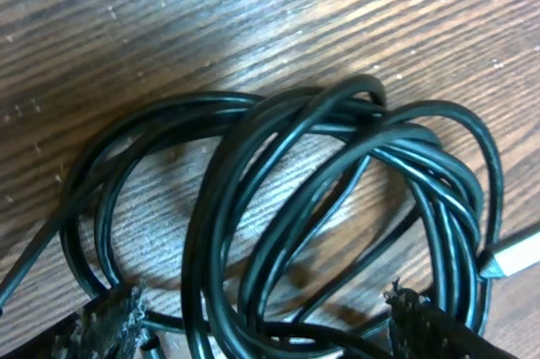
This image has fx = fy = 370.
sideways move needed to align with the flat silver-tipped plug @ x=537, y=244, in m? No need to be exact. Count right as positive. 0.09
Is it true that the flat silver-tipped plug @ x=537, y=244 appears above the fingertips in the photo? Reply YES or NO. YES
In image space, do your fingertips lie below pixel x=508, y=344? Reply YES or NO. NO
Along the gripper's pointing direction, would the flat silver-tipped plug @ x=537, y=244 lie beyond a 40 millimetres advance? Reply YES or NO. NO
